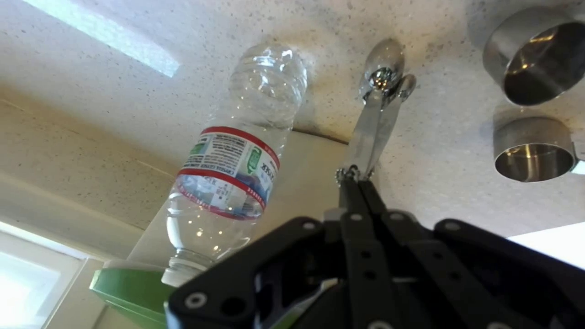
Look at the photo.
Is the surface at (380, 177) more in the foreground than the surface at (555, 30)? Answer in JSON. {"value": false}
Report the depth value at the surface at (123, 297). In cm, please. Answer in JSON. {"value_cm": 27}
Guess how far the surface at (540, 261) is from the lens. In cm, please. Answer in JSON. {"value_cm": 10}
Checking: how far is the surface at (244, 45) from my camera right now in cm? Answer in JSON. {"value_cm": 29}
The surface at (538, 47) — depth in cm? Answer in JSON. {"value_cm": 20}
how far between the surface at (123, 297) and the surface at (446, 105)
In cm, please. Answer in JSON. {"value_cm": 31}
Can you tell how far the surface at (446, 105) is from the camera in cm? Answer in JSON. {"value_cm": 29}
